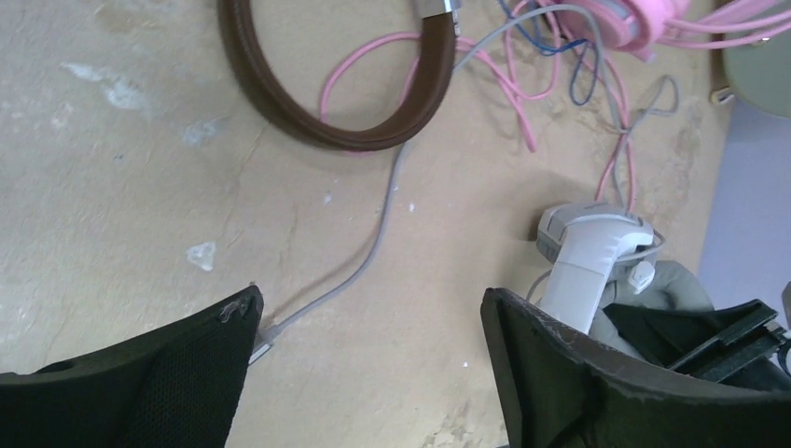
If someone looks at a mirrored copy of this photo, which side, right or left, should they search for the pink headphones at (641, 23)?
left
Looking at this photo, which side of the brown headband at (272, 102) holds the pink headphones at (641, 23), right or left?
right
